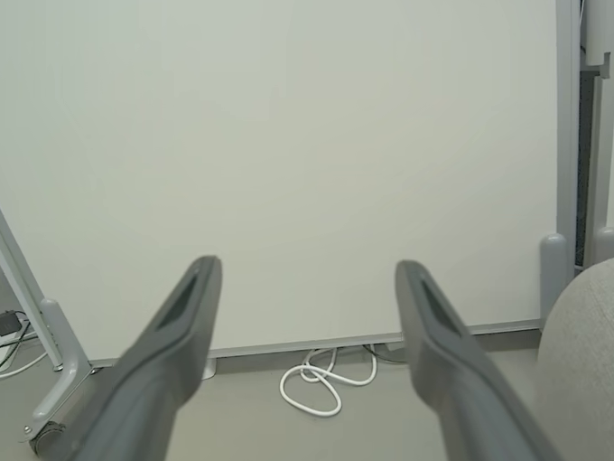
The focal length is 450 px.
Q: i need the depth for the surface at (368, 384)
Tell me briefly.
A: Close to 81.9 centimetres.
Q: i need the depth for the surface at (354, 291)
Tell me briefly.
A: Close to 79.2 centimetres.
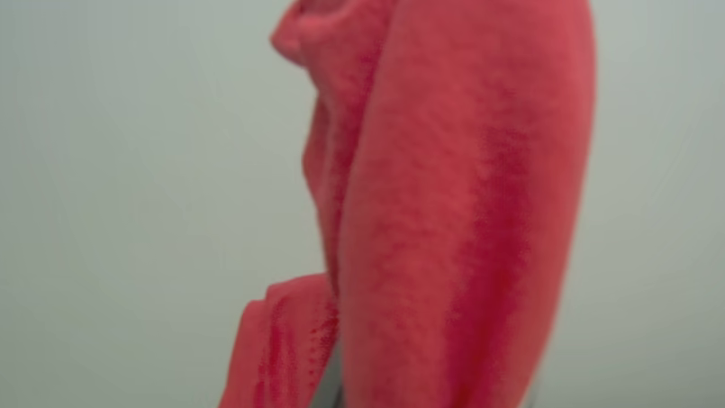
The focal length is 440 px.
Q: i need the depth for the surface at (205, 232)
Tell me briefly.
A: Close to 62.8 centimetres.
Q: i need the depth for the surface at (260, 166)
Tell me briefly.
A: Close to 62.2 centimetres.
